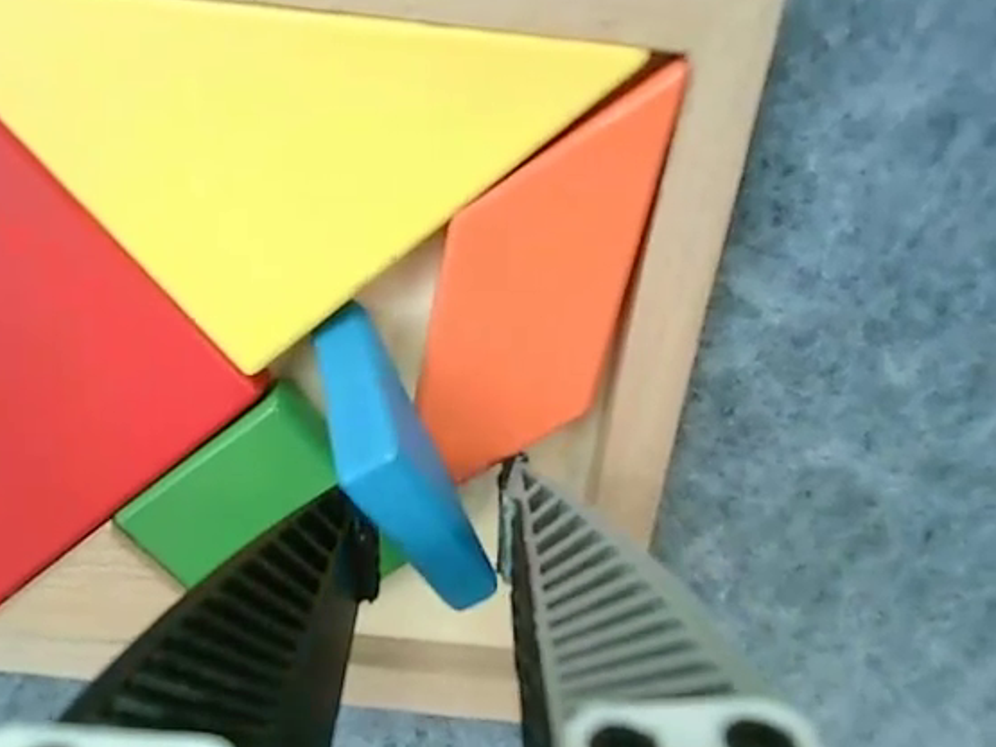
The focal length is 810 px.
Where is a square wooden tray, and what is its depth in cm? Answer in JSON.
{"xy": [431, 658], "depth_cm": 14.9}
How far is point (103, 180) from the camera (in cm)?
10.8
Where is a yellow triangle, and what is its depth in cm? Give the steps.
Pixel: (268, 151)
Edge pixels: (219, 346), (257, 5)
Size in the image = sqrt((257 - 219)^2 + (346 - 5)^2) = 343 px
True size: about 4.5 cm
Distance = focal length * true size / size in the image = 810 * 4.5 / 343 = 10.6 cm
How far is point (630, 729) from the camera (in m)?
0.07
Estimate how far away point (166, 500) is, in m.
0.13
